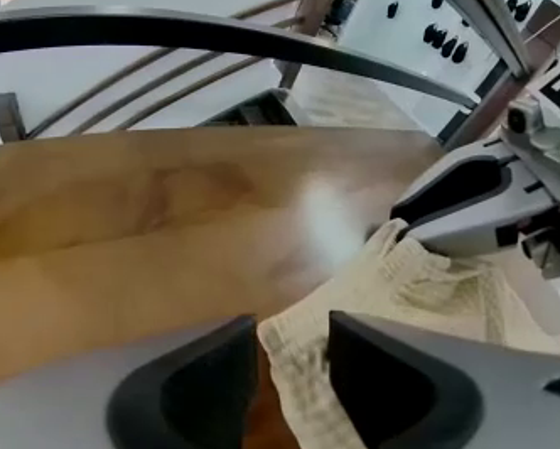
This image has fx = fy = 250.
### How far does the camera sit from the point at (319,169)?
Roughly 27.4 centimetres from the viewpoint.

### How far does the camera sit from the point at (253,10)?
Roughly 131.6 centimetres from the viewpoint.

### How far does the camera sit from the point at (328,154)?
Roughly 29.5 centimetres from the viewpoint.

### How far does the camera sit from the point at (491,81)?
Roughly 54.7 centimetres from the viewpoint.

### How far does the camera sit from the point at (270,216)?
Roughly 21.5 centimetres from the viewpoint.

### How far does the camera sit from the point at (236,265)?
Roughly 18.0 centimetres from the viewpoint.

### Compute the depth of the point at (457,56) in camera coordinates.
It's about 206.8 centimetres away.

